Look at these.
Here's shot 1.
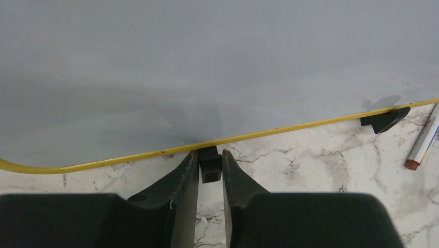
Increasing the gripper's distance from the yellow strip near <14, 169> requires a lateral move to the right.
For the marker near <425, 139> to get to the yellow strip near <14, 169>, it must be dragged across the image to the left.
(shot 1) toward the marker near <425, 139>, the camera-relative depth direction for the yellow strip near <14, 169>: farther
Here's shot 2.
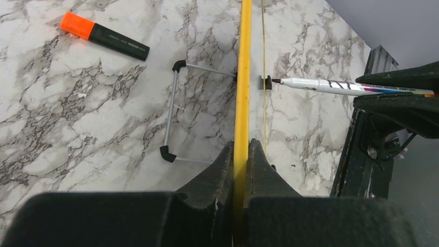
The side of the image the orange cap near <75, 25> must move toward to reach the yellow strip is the right.
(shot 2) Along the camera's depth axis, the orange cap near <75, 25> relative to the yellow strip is farther.
